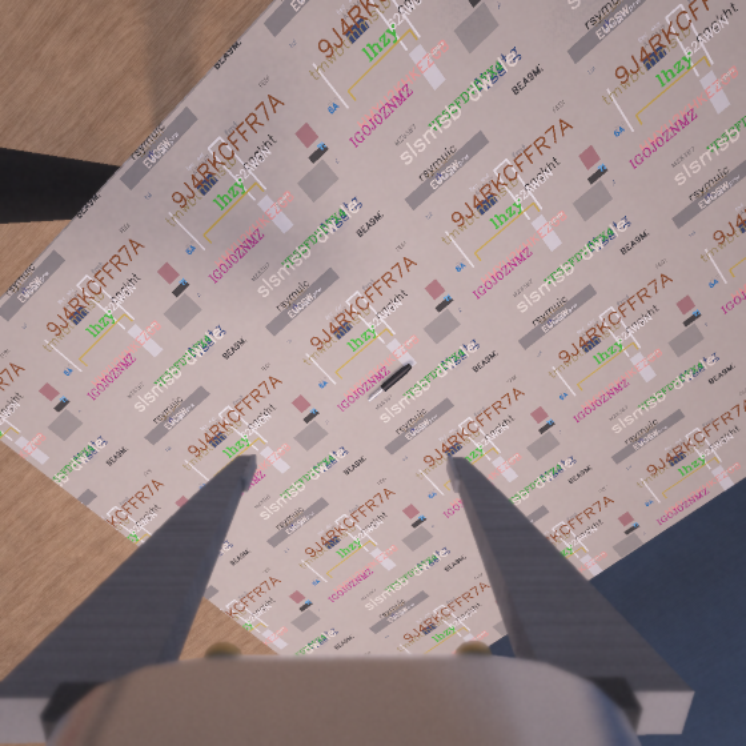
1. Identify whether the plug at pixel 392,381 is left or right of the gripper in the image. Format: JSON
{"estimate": "right"}
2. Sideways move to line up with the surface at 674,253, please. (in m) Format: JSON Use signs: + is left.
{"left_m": -0.277}
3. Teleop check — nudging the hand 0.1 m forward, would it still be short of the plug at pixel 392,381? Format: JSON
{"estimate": true}
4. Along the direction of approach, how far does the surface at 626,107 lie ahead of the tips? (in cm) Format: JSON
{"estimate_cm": 28.4}
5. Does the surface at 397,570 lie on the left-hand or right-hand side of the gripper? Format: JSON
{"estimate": "right"}
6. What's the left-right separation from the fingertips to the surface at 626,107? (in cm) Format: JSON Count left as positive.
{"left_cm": -21.5}
